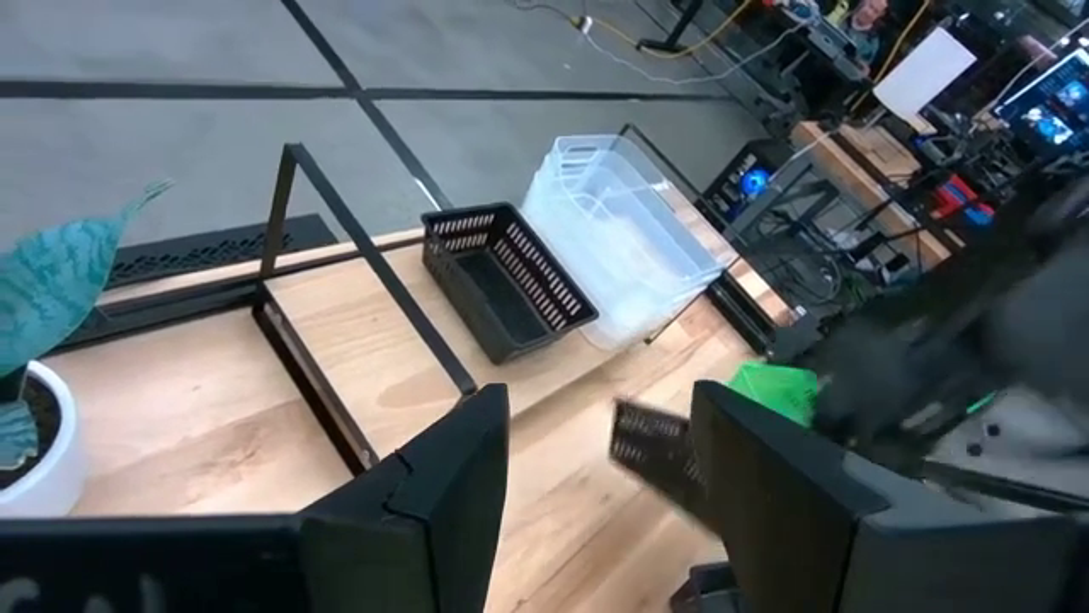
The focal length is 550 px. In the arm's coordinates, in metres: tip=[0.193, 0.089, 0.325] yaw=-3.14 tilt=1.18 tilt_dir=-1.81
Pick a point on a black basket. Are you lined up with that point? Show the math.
Black basket: pixel (513, 292)
Going straight down, the gripper lands: below the image
Gap right in the image ≈ 0.101 m
Gap up in the image ≈ 0.332 m
Image right, in the arm's axes = (cos(yaw), sin(yaw)) = (cos(-3.14), sin(-3.14)) = (-1.000, -0.002)
Image up, in the arm's axes = (-sin(yaw), cos(yaw)) = (0.002, -1.000)
Move = gap right × image right + gap up × image up = 0.101 × (-1.000, -0.002) + 0.332 × (0.002, -1.000) = (-0.100, -0.332) m
Goal = tip + move = (0.193, 0.089) + (-0.100, -0.332) = (0.093, -0.243) m
Length of the move = √((-0.100)² + (-0.332)²) = 0.347 m
Lined up (within 0.02 m)? 0.347 ≥ 0.02, so no
